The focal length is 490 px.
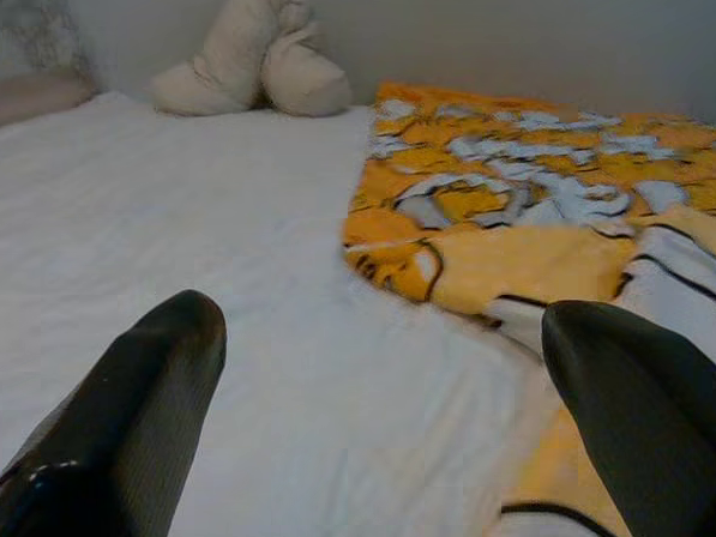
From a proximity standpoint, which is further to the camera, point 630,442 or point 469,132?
point 469,132

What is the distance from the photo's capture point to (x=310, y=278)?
1.530ft

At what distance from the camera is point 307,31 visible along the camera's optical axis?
1125 mm

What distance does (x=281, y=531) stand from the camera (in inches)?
9.93

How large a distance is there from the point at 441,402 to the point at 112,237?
1.344ft

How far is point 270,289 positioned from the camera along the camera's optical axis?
447 mm

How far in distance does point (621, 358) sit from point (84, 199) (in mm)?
694

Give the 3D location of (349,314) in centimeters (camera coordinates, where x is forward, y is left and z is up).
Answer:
(41.4, 0.8, -4.0)

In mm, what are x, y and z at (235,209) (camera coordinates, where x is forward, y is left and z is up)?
(621, 157, 75)

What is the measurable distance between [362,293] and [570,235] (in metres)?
0.195

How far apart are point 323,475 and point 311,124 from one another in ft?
2.916

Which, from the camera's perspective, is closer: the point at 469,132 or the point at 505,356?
the point at 505,356

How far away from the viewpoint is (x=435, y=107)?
112.2 centimetres

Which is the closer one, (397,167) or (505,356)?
(505,356)

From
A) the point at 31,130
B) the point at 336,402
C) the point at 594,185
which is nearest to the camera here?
the point at 336,402

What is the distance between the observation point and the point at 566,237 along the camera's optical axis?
1.445 ft

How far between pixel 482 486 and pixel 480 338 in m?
0.129

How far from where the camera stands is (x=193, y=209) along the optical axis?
2.025 ft

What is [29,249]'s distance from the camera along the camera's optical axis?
1.640 feet

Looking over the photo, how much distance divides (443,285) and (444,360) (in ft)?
0.248

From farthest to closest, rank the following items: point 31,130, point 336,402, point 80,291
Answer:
point 31,130
point 80,291
point 336,402

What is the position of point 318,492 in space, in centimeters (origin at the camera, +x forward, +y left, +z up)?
(27.0, 2.2, -12.5)

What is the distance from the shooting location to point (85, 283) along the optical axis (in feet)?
1.464
